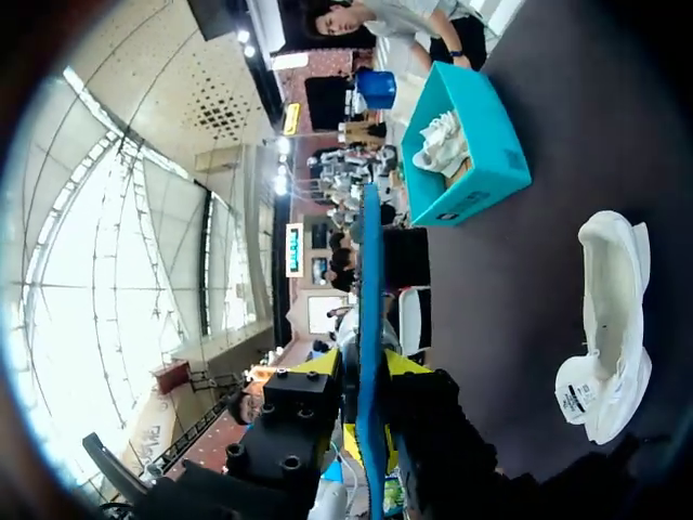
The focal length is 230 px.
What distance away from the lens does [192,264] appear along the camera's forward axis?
15.705ft

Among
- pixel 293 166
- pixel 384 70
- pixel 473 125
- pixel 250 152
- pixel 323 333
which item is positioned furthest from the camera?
pixel 323 333

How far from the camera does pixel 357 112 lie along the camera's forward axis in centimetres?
274.6

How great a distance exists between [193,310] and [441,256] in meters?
6.140

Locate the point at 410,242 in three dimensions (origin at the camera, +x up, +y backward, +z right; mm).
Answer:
(198, -1808, 398)

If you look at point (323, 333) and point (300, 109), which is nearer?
point (300, 109)

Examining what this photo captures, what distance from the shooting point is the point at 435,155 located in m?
0.521

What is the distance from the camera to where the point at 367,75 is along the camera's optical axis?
2.204 meters

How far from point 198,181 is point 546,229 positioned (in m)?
7.445

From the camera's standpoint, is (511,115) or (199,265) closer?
(511,115)

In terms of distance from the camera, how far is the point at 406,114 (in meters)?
1.607

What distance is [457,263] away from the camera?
2.166 ft

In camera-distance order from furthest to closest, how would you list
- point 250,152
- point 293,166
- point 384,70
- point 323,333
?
point 323,333, point 293,166, point 250,152, point 384,70

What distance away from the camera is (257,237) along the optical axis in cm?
665.5

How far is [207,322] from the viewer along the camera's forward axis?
5118mm

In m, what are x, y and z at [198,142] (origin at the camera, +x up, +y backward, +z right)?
(3.801, -4.869, -4.988)

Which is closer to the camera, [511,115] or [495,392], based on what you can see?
[511,115]

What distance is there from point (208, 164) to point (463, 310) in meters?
7.124

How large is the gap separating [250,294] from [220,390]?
3287 mm

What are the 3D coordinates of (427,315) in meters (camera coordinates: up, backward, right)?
(-0.309, -1.372, 0.412)

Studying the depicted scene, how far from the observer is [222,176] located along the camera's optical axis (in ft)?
17.857

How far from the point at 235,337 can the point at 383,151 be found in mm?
6354

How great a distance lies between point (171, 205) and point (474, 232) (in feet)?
20.203
